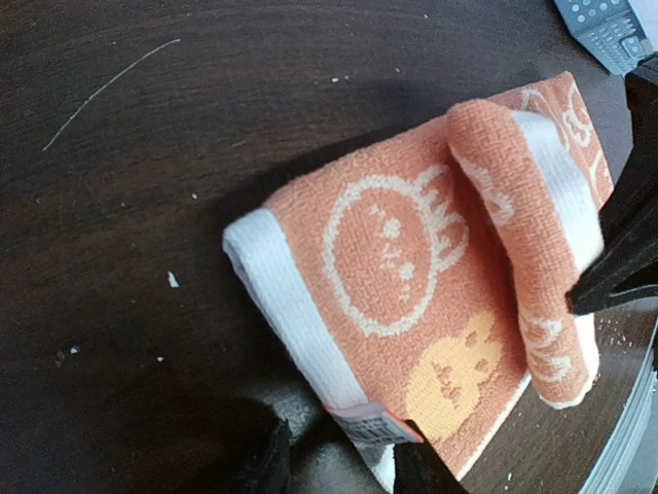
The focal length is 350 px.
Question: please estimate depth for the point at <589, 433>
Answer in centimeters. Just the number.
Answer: 21.0

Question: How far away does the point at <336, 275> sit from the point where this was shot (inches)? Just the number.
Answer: 3.7

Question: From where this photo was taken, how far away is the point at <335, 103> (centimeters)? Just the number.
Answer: 11.5

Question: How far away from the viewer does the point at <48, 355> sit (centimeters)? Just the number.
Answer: 6.7

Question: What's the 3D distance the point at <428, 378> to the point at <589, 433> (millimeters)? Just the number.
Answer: 228

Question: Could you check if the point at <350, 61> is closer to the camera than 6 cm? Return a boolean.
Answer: False

